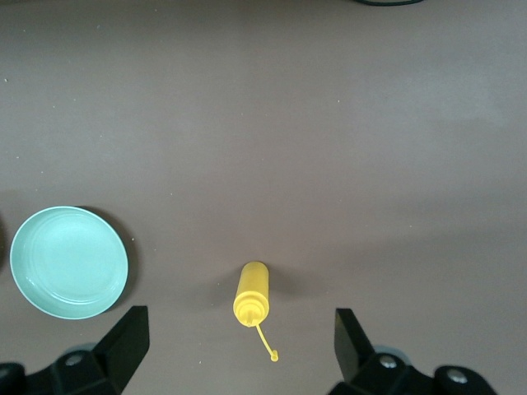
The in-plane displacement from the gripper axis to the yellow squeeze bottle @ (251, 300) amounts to 0.5cm to the left and 10.1cm down.
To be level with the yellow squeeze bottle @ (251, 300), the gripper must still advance 24.0cm.
